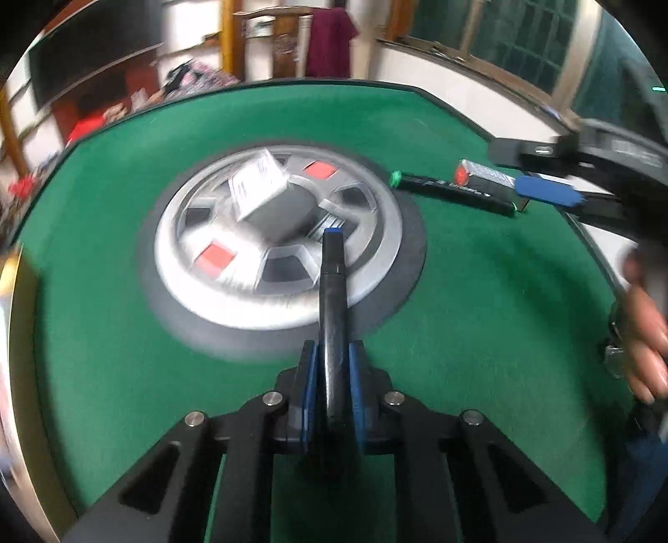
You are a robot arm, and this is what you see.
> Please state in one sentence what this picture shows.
The picture shows a gripper holding a dark, pen-like object above a green tabletop, with a round silver and grey object, a marker and a small box on it and a person's hand at the right.
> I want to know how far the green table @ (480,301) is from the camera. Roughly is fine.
160 mm
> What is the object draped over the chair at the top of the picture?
It is a dark maroon piece of cloth.
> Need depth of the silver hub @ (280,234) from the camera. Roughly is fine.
170 mm
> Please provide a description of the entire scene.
A green-topped table fills most of the view, and on it rest a round grey and silver object with red sections, a black marker with green ends and a small box. A black gripper with blue-edged jaws grasps a dark, pen-like item in the foreground, while a hand holds another black device at the right. A wooden chair, windows and assorted household items are visible in the background.
